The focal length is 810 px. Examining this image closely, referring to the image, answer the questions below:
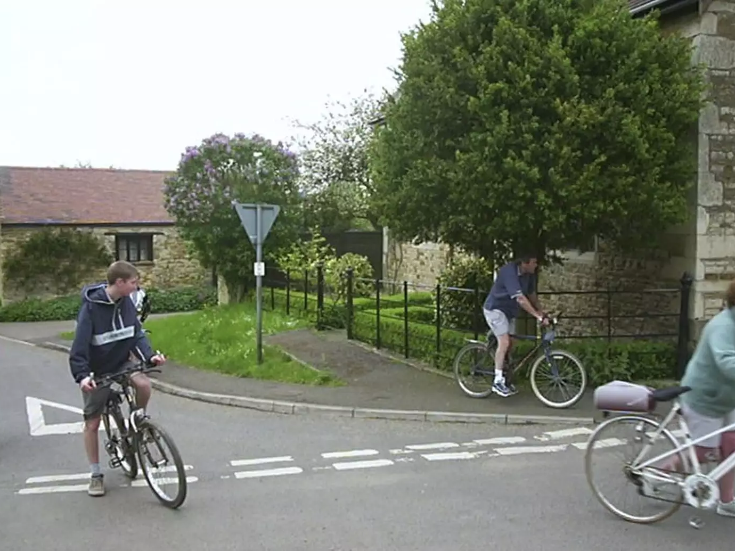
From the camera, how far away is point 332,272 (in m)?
19.9

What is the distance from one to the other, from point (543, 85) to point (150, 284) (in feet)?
92.2

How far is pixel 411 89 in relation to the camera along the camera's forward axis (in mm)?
10419

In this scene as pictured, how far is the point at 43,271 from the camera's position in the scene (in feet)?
110

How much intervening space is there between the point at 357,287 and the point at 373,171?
24.7 ft

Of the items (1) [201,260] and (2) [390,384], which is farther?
(1) [201,260]

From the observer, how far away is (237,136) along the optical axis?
71.8 feet

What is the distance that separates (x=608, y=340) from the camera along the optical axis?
1126cm

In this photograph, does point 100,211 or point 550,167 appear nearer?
point 550,167

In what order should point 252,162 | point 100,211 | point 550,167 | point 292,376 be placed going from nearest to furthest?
point 550,167
point 292,376
point 252,162
point 100,211

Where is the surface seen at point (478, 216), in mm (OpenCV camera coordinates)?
(1375, -736, 10114)

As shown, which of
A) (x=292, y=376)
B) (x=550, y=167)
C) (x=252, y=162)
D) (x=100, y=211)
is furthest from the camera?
(x=100, y=211)

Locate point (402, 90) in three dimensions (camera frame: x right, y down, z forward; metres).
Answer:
(0.46, -2.45, 10.74)

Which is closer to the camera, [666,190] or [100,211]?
[666,190]

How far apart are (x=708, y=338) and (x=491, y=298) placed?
4.84 metres

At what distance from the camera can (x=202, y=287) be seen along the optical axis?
36438 mm

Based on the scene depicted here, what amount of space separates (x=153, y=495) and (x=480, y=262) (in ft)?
30.1

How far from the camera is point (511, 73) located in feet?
32.1

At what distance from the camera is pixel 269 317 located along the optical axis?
1890 cm

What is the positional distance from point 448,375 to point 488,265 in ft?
10.1

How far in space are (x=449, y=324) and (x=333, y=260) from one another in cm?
765

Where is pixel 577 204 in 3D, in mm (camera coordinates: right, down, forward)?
(2511, -855, 9748)

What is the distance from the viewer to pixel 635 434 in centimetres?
560
